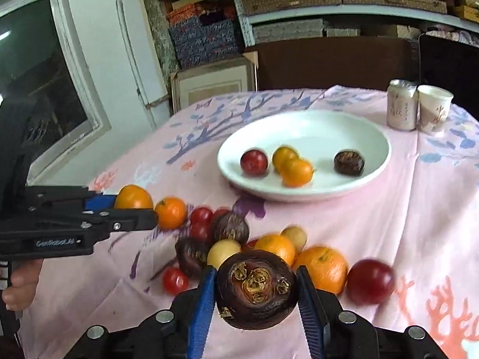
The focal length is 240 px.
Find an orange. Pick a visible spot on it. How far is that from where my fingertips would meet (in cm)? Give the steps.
Where the fingertips would meet: at (259, 277), depth ≈ 12.9 cm
Orange: at (328, 266), depth ≈ 17.7 cm
Forward = object depth - fingertip depth = 17.7 - 12.9 = 4.8 cm
Right of the fingertips ≈ 5.4 cm
Down from the fingertips ≈ 0.6 cm
Distance = √(forward² + right² + down²) = √(4.8² + 5.4² + 0.6²) = 7.2 cm
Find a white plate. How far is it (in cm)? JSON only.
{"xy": [319, 133], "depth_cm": 40.3}
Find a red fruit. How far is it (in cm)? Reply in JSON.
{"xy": [371, 280], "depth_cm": 16.1}
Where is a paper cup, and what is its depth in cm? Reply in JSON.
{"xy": [435, 100], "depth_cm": 29.6}
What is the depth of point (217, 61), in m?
1.230
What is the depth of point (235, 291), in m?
0.106
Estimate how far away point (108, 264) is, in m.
0.276
